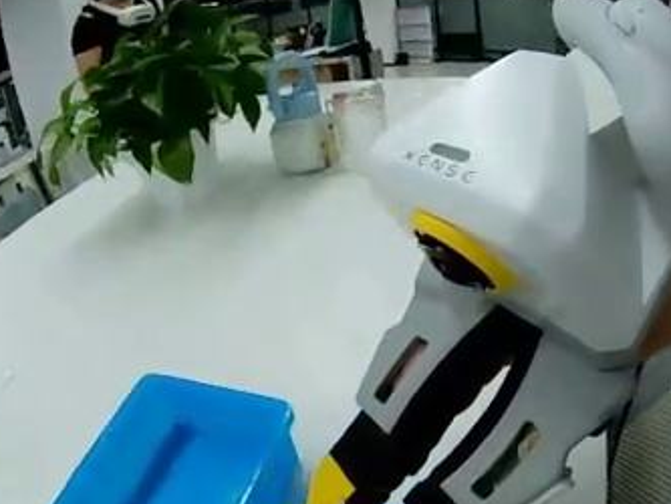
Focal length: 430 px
Compared to pixel (x=323, y=388), how much farther from the lens is pixel (x=188, y=337)?
Answer:
~7.7cm
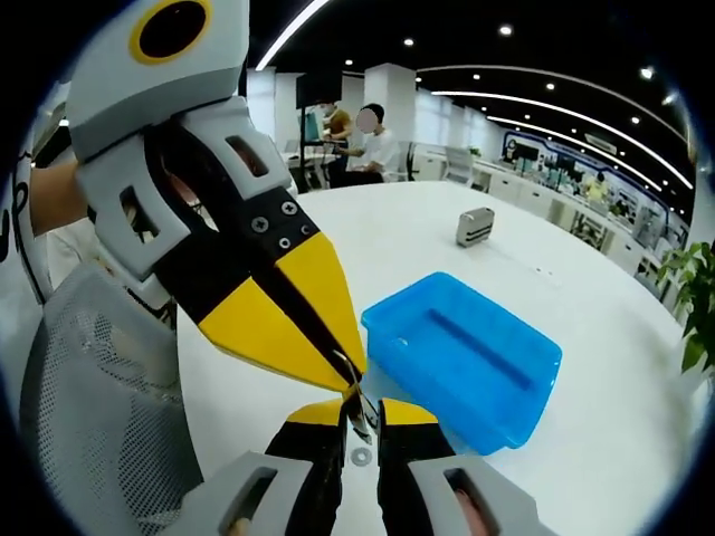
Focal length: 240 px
Compared to pixel (x=162, y=325), how much farther from the lens is pixel (x=467, y=213)?
Answer:
~20.4cm
